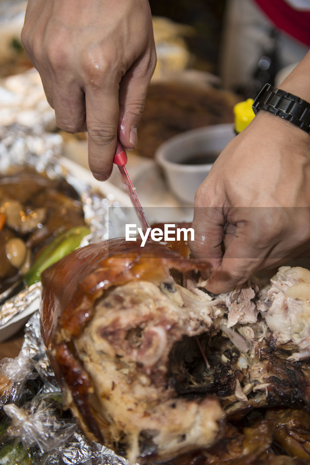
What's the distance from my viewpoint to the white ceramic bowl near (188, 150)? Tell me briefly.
It's about 67 centimetres away.
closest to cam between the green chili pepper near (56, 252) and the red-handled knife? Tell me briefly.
The red-handled knife, I think.
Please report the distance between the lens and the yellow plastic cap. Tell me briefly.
Its depth is about 48 centimetres.
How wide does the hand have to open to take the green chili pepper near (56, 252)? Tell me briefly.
About 2 centimetres, judging by the image.
